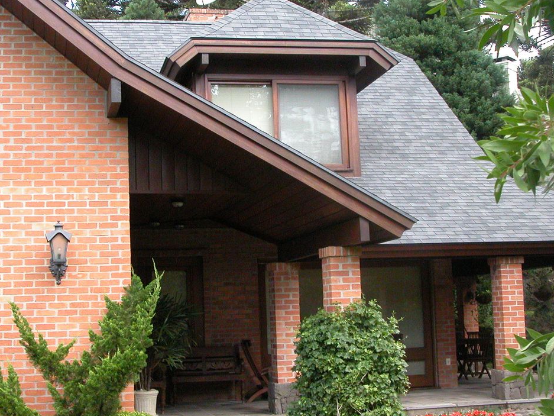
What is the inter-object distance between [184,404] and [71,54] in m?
6.62

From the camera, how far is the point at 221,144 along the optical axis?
9316 mm

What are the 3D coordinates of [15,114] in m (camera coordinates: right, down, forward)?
(-2.91, -1.04, 9.14)

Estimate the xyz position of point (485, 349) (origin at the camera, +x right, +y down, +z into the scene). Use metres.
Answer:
(3.84, 2.60, 15.74)

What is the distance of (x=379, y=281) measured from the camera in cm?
1483

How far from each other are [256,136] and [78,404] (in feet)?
10.9

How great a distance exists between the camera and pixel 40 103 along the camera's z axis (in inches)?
363

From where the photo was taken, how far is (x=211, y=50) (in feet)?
37.8

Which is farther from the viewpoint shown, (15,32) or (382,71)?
(382,71)

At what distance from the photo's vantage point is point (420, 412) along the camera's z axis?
11.4m

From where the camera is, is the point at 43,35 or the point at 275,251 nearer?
the point at 43,35

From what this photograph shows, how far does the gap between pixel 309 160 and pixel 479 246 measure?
154 inches

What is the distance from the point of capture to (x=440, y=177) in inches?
531

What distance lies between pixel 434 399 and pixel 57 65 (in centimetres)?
724

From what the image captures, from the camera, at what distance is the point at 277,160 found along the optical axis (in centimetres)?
917

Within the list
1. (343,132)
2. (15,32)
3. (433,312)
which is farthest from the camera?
(433,312)

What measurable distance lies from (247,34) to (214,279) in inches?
169

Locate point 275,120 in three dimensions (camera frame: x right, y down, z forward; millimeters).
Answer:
(-27, -1267, 12117)

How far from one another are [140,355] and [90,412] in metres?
0.85

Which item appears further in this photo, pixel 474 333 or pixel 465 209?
pixel 474 333

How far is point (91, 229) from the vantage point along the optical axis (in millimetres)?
9245

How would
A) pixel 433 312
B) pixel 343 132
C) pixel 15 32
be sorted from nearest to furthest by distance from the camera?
pixel 15 32 → pixel 343 132 → pixel 433 312

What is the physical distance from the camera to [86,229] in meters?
9.23
